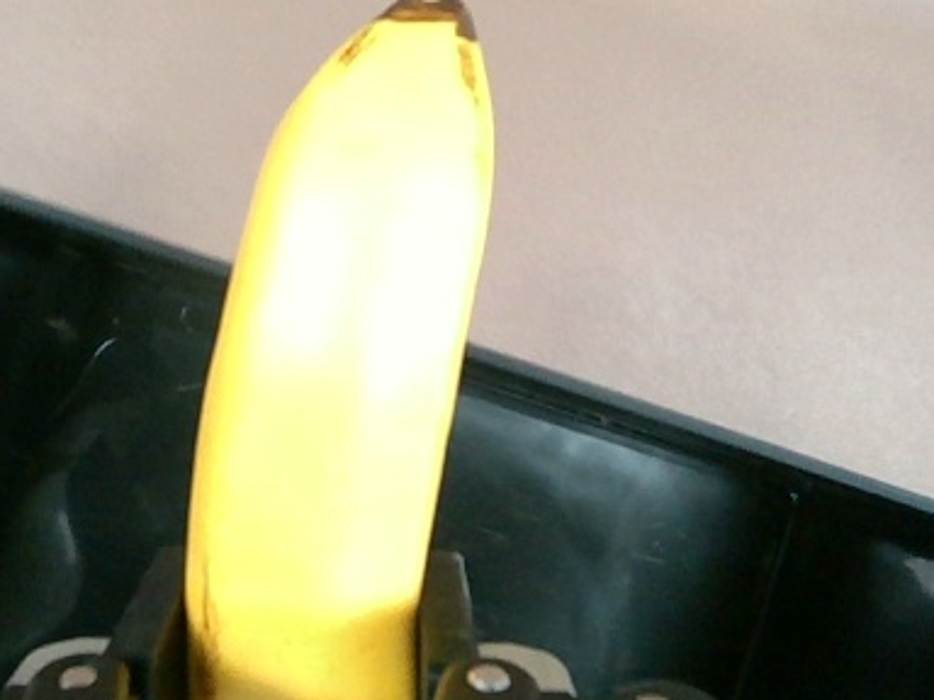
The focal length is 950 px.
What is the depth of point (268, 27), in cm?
35.6
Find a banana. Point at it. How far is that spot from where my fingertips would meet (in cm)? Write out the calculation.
Where the fingertips would meet: at (306, 636), depth ~ 16.4 cm
Banana: at (334, 380), depth ~ 12.4 cm
Forward = object depth - fingertip depth = 12.4 - 16.4 = -4.0 cm
Right of the fingertips ~ 0.6 cm
Down from the fingertips ~ -4.9 cm
Total distance = sqrt(forward**2 + right**2 + down**2) = sqrt((-4.0)**2 + 0.6**2 + (-4.9)**2) = 6.4 cm
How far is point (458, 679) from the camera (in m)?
0.12
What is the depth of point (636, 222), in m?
0.36
